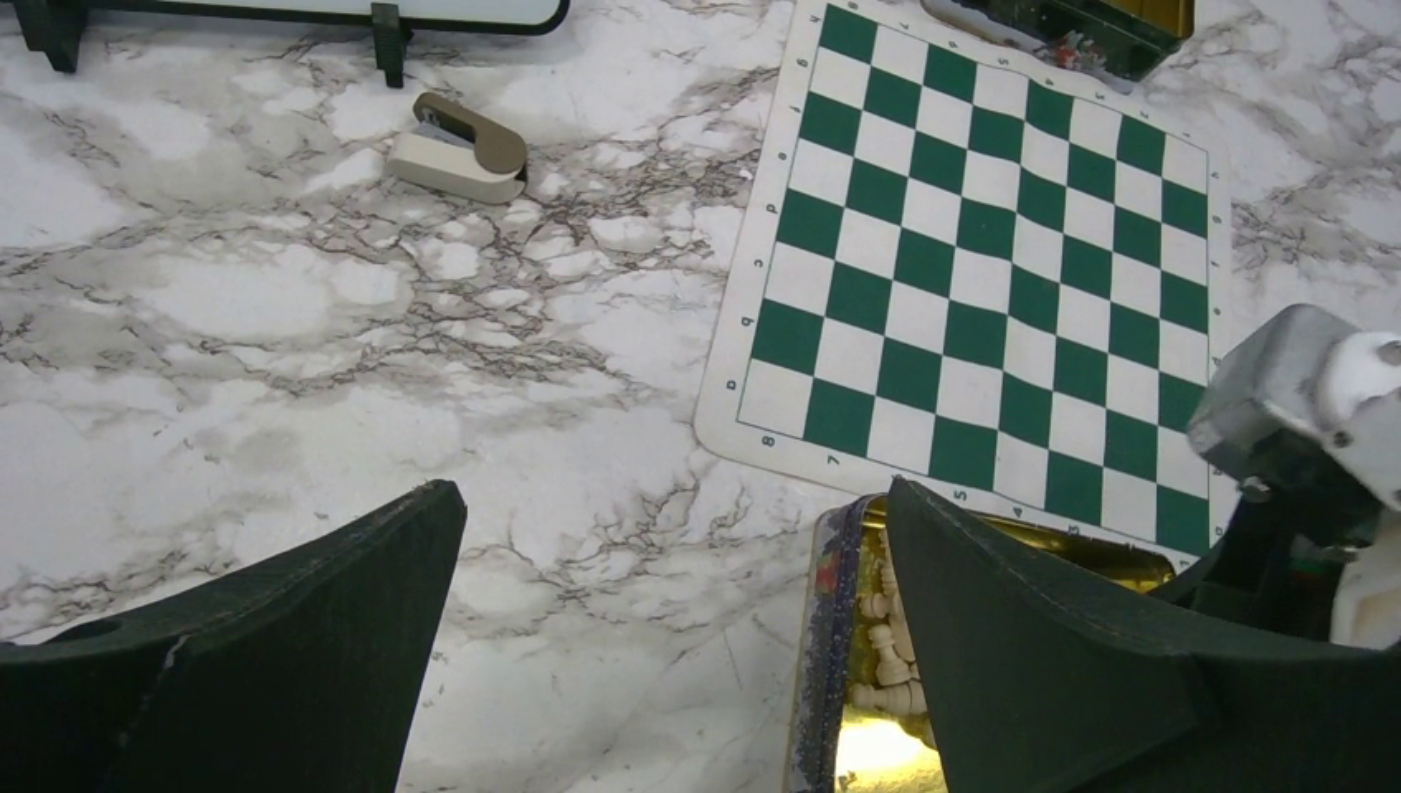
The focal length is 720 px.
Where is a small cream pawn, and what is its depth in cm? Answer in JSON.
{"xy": [892, 669], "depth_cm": 33.9}
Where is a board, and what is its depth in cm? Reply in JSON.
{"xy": [970, 309], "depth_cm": 42.6}
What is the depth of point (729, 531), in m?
0.36
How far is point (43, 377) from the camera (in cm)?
31.0
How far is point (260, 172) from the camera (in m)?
0.36
